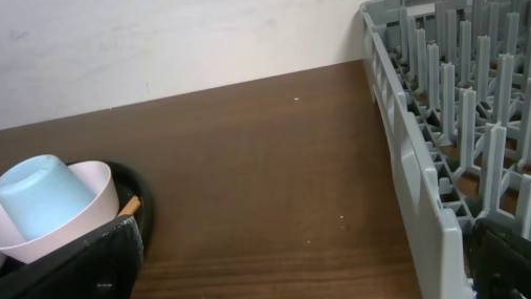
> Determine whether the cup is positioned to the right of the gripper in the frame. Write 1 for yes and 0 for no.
0
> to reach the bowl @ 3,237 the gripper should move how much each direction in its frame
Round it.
11 in left, then 7 in down, then 7 in forward
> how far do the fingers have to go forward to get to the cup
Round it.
7 in
